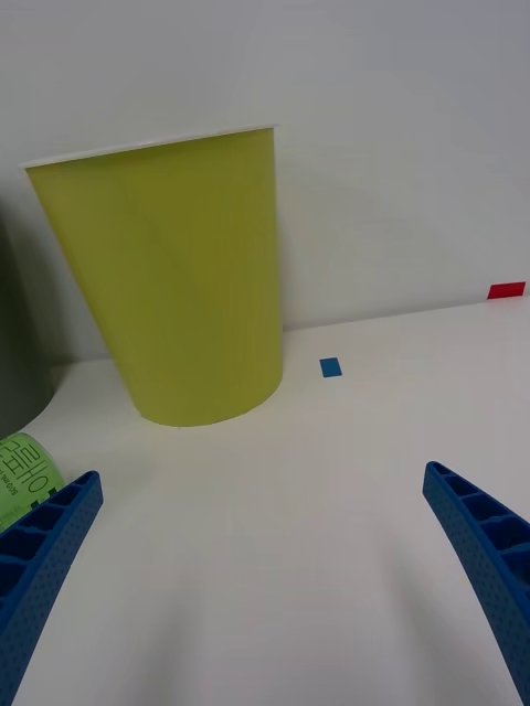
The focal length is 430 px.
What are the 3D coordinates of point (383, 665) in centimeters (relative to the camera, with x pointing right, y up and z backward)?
(5.6, -14.6, -20.0)

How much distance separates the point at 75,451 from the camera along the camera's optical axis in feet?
1.245

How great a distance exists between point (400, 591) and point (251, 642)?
0.083 metres

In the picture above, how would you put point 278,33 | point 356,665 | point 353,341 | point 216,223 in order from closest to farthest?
point 356,665
point 216,223
point 278,33
point 353,341

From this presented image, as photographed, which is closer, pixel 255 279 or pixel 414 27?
pixel 255 279

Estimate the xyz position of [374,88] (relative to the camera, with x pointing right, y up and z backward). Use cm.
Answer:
(10.9, 26.1, -42.1)

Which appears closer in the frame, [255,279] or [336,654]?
[336,654]

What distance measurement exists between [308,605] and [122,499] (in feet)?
0.524

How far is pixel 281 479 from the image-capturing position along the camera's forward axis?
31.7cm

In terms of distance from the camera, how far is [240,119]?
0.427m

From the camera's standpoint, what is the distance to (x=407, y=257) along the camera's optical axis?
51.1 cm

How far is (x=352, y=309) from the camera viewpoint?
0.540 metres

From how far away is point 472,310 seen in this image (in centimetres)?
52.4

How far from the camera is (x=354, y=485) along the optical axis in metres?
0.302

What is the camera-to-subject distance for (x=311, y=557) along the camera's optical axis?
25.6 cm

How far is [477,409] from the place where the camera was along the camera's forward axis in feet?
1.167

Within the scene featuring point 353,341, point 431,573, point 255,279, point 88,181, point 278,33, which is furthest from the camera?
point 353,341

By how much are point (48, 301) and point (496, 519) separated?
1.711 feet

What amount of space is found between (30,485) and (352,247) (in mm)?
396

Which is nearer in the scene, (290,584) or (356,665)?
(356,665)

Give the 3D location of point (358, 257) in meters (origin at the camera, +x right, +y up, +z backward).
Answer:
(0.111, 0.113, -0.506)

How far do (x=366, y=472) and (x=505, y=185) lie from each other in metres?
0.374

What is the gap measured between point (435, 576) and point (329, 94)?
421mm
